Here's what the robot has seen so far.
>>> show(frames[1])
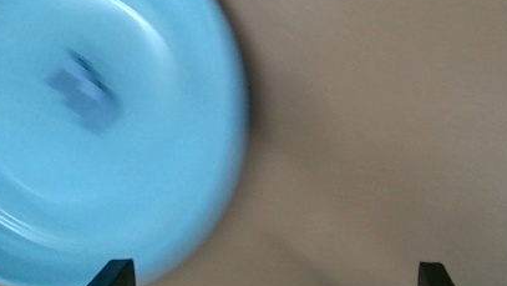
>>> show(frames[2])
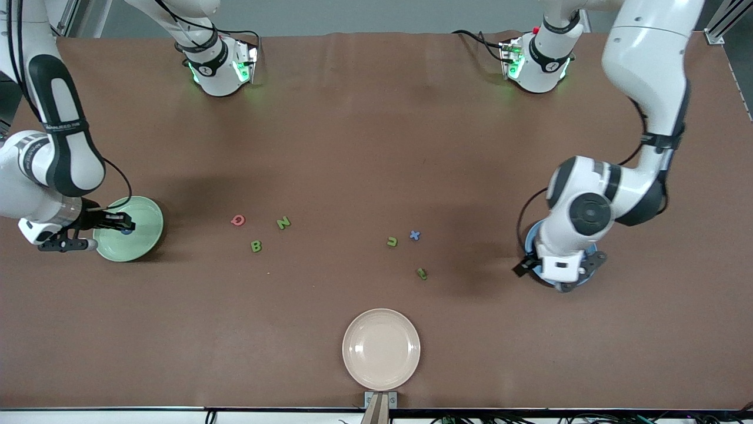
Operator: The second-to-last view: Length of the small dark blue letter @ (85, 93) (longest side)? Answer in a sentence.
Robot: The estimate for the length of the small dark blue letter @ (85, 93) is 1.5 inches.
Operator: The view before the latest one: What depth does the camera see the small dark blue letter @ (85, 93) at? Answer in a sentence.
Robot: The range from the camera to the small dark blue letter @ (85, 93) is 10.0 inches.
